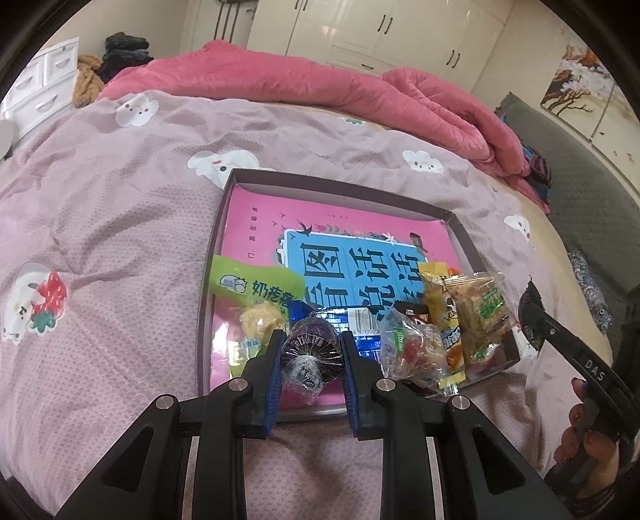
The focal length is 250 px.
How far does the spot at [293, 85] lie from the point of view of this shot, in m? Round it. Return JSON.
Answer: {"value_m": 0.48}
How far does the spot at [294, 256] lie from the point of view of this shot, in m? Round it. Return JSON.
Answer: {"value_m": 0.22}
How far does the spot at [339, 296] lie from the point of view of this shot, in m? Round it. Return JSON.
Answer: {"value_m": 0.21}
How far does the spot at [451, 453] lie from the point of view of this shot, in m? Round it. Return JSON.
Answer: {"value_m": 0.05}
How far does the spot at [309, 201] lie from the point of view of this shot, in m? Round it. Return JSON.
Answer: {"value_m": 0.27}
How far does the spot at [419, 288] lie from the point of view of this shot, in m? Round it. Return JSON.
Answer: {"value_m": 0.24}
